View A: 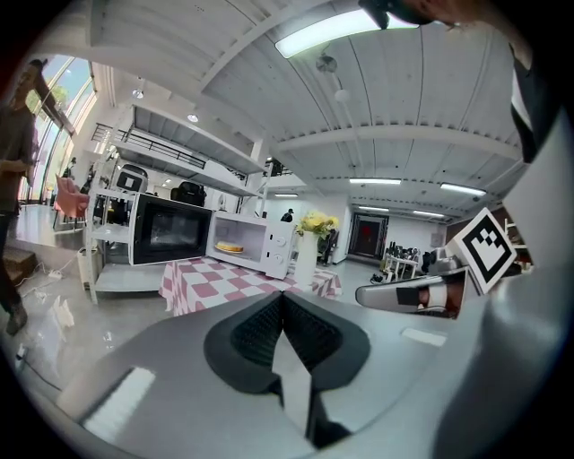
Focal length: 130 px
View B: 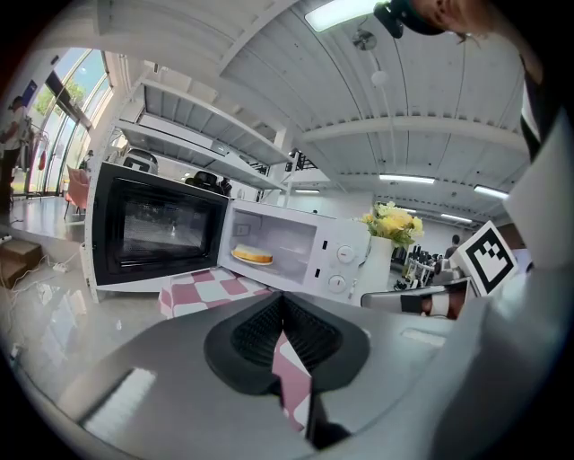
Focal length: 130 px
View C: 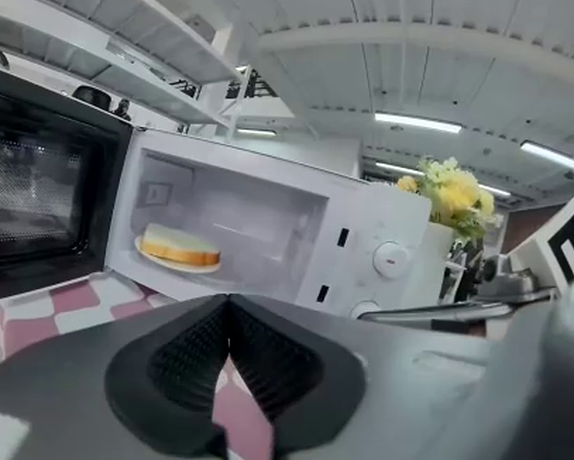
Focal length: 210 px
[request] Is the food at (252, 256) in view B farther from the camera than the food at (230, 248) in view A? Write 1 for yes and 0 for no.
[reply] 0
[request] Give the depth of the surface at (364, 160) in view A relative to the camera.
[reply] About 2.6 m
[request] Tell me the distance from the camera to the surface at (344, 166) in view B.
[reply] About 3.4 m
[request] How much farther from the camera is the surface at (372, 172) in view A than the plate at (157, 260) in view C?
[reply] 2.8 m
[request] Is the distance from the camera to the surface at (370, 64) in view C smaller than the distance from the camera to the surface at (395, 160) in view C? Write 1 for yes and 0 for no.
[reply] 1
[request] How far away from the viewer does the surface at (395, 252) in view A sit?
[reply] About 3.6 m
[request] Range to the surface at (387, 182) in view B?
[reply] About 3.3 m
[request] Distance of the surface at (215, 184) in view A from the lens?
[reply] About 1.6 m
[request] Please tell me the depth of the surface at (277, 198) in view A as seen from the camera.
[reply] About 5.5 m
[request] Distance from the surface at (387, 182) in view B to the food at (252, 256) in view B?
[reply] About 4.5 m
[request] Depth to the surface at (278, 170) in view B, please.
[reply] About 2.1 m
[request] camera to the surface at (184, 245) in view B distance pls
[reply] About 0.3 m
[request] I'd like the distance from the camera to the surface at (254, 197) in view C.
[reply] About 0.5 m
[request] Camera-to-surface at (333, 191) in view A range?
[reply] About 4.8 m
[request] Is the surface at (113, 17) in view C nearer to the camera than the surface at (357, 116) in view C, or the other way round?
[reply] The surface at (113, 17) in view C
